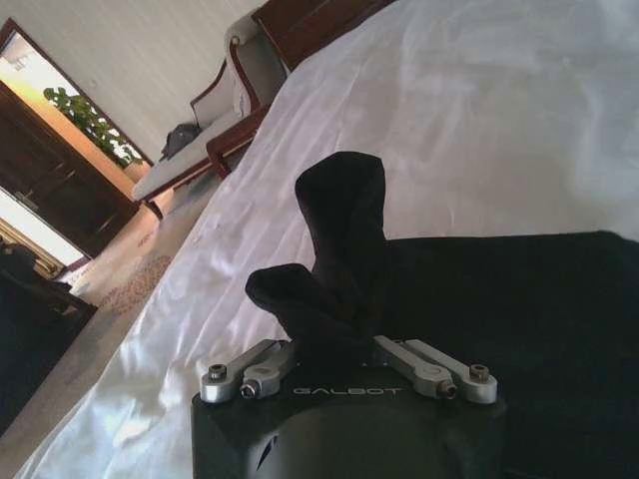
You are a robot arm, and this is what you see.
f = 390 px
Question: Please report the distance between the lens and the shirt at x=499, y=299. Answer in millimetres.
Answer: 279

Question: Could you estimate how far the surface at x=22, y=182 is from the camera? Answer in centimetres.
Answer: 393.4

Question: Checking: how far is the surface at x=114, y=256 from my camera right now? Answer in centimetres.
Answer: 387.5

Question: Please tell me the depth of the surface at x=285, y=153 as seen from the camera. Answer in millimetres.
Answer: 800

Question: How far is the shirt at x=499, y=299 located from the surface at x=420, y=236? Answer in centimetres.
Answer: 11.6

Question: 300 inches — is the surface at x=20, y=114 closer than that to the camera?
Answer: Yep

